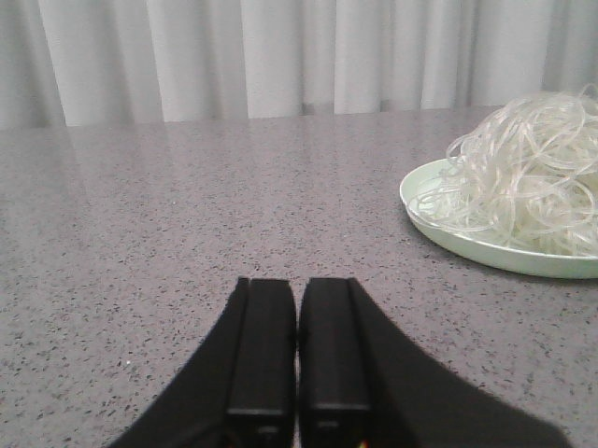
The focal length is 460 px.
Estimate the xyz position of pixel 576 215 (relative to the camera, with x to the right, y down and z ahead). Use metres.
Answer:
(0.155, 0.007, 0.258)

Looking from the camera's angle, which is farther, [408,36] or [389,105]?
[389,105]

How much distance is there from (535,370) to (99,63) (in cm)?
70.4

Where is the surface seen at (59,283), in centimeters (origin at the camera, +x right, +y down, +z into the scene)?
(-15.5, 5.2, 29.8)

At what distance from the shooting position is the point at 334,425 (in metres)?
0.075

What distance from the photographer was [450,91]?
69.5cm

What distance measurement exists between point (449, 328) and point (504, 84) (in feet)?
1.831

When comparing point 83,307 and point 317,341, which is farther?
point 83,307

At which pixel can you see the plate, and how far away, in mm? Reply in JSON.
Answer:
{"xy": [485, 254], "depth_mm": 276}

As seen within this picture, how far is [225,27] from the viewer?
0.687m

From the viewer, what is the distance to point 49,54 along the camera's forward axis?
70.5 centimetres

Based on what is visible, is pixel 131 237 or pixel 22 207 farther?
pixel 22 207

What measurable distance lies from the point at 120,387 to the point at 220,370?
0.161 m

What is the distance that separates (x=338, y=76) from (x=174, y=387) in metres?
0.657

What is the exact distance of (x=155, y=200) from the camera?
0.419m

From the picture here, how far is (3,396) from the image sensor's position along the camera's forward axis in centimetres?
21.0

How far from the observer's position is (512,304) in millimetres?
250

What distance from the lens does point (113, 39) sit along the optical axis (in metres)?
0.702
